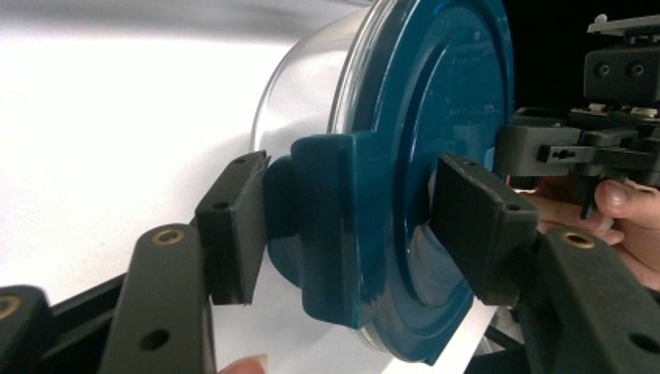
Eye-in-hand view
Query: depth of the spot at pixel (237,273)
Tell me briefly.
Result: Depth: 3.1 inches.
Query: distance from camera to the spot at pixel (447,243)? Answer in a sentence.
Result: I'd estimate 4.1 inches.
Query: the depth at the spot at pixel (117,55)? Tell me briefly.
Result: Somewhere near 5.8 inches.
